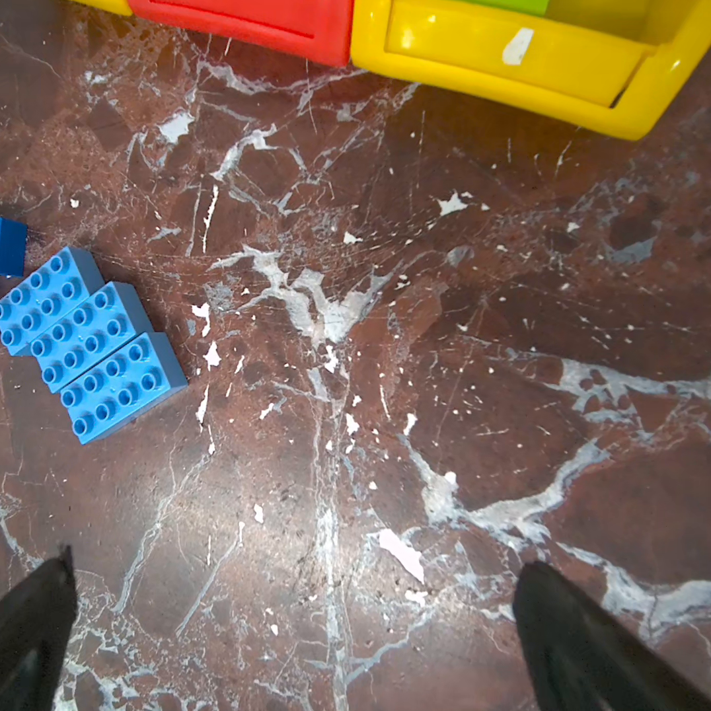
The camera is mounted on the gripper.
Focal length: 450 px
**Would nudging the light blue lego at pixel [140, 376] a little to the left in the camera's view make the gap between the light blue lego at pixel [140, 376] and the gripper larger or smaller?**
larger

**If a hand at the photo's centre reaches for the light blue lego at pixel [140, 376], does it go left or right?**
left

